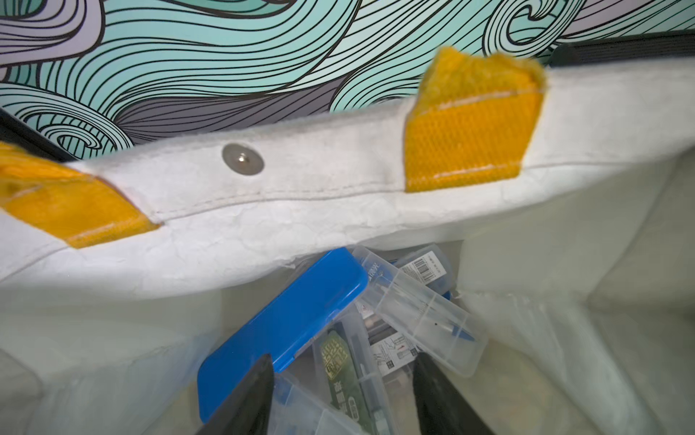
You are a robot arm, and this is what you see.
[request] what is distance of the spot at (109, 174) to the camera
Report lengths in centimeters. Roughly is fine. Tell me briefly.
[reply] The depth of the spot at (109, 174) is 9 cm.
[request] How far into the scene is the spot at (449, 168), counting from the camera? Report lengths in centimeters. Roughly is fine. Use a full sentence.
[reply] From where the picture was taken, the spot at (449, 168) is about 8 cm away.
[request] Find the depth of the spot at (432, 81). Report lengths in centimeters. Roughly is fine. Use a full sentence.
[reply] The spot at (432, 81) lies at roughly 7 cm from the camera.
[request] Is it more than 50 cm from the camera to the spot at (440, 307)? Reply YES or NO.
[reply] NO
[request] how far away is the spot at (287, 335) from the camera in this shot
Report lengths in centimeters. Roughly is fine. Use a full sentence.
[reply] The spot at (287, 335) has a depth from the camera of 20 cm.
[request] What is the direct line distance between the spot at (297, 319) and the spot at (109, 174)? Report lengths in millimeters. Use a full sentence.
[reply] A straight line from the spot at (297, 319) to the spot at (109, 174) would be 153 mm long.
